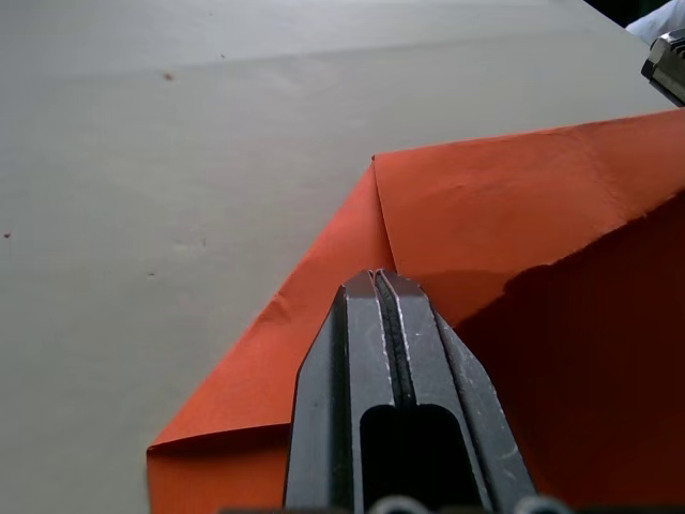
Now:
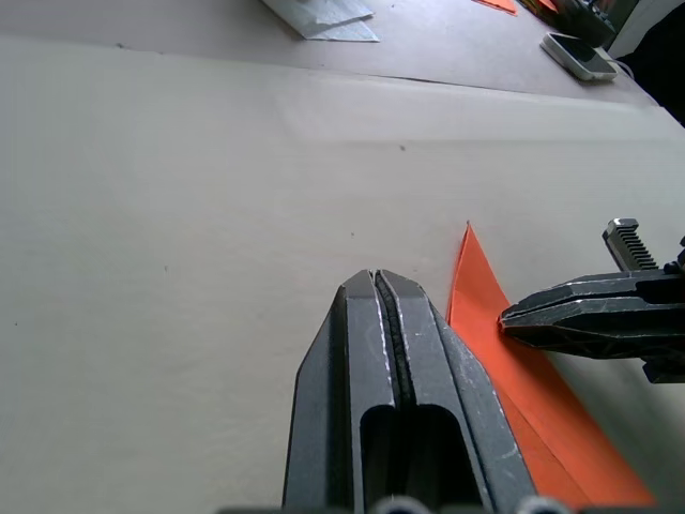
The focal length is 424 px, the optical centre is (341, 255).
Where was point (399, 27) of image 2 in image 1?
out of view
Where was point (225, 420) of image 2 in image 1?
out of view
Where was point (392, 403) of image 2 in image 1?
on the gripper
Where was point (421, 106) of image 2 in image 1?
[221, 22]
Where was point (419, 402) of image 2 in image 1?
on the gripper
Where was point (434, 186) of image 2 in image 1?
[225, 128]
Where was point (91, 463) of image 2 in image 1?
out of view
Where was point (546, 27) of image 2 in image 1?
out of view
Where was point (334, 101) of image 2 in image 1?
[43, 26]
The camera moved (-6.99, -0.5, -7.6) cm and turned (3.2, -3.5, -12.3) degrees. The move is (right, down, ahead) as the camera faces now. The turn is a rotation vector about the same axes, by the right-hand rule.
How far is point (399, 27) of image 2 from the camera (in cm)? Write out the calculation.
In image 1: out of view, so can't triangulate
Estimated depth ~ 32.7 cm
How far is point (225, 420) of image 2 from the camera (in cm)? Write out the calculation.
In image 1: out of view, so can't triangulate
Estimated depth ~ 11.3 cm
